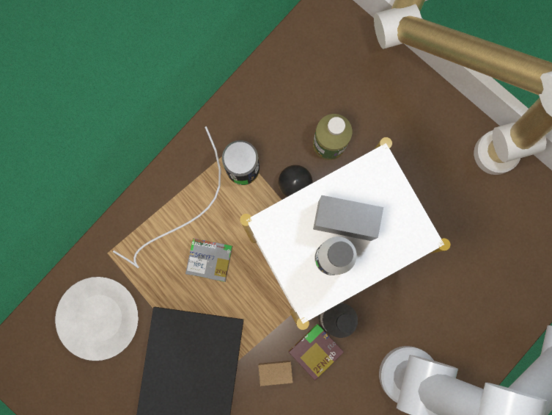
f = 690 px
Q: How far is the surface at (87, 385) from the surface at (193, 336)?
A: Approximately 0.23 m.
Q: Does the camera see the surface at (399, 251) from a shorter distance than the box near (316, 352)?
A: Yes.
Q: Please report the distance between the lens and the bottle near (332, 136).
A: Approximately 1.24 m.
